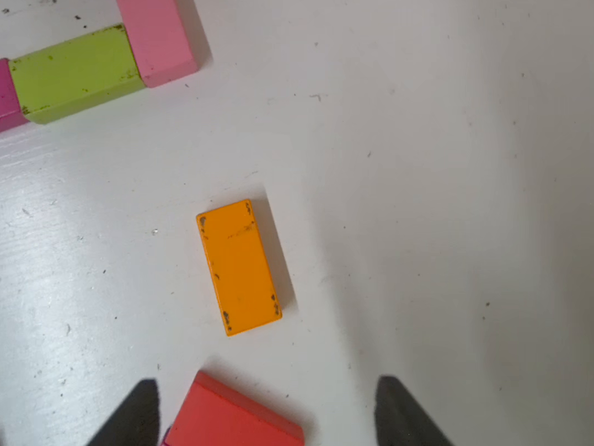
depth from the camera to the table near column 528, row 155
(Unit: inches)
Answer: ~8.9 inches
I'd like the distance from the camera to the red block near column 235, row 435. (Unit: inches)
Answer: ~7.2 inches
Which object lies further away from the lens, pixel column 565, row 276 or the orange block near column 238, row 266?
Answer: pixel column 565, row 276
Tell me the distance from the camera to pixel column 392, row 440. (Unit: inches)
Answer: ~3.8 inches
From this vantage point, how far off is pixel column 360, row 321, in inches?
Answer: ~8.2 inches
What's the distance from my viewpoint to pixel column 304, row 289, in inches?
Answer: ~8.0 inches
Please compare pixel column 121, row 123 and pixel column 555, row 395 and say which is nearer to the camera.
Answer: pixel column 121, row 123
